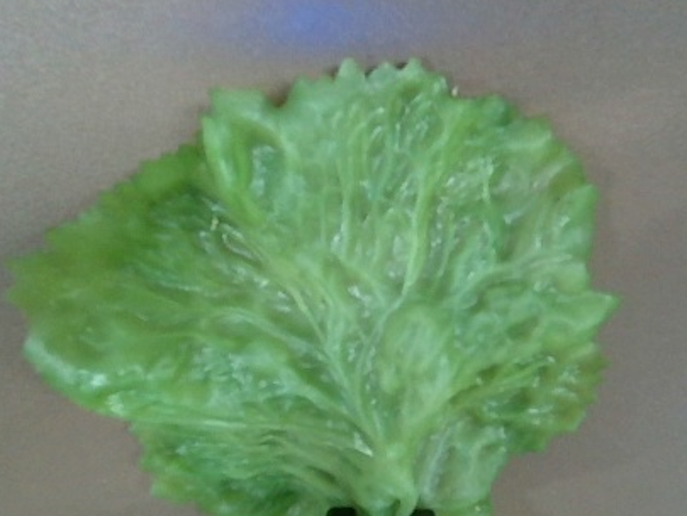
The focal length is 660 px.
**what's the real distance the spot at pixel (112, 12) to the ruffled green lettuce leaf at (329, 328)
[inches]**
roughly 2.8in

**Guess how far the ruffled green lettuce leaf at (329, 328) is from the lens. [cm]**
roughly 13.8cm

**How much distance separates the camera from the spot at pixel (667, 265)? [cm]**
roughly 14.8cm

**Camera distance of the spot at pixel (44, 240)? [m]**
roughly 0.140m

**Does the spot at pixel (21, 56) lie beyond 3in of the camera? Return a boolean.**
true

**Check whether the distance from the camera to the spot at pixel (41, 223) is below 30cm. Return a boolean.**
true

